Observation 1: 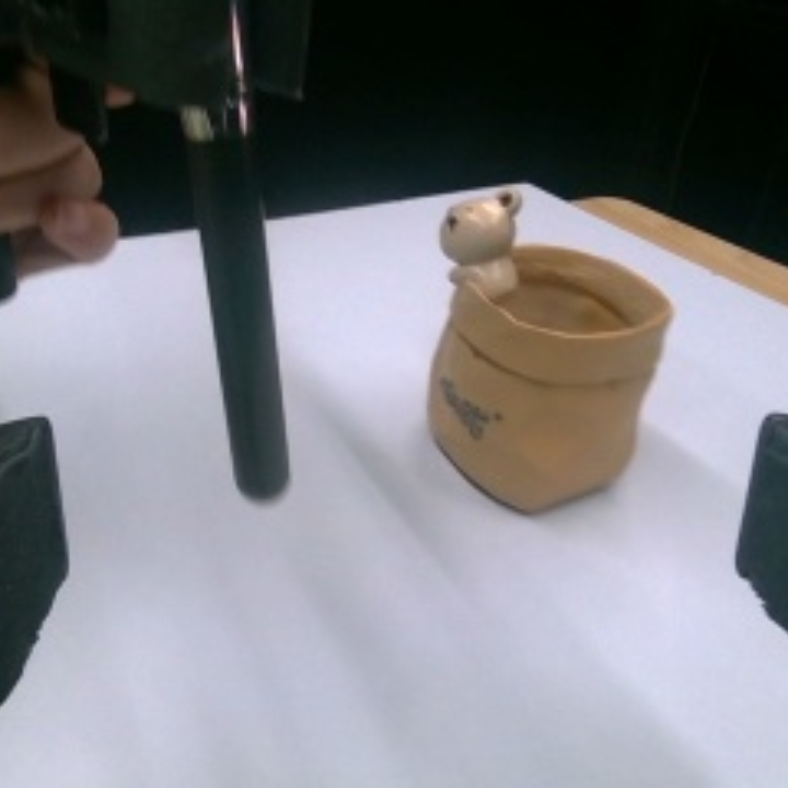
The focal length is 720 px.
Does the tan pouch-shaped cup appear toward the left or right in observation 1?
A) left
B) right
B
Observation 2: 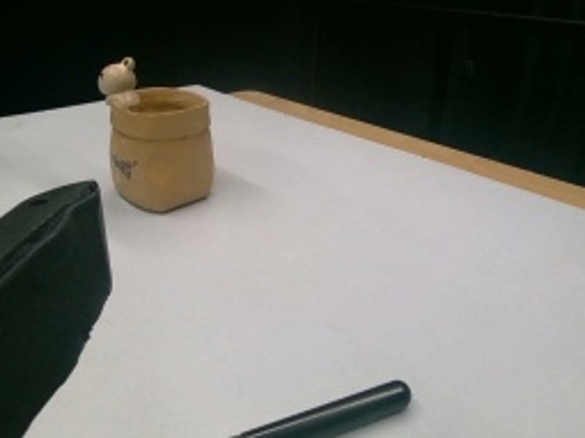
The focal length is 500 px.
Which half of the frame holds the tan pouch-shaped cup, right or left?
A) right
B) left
B
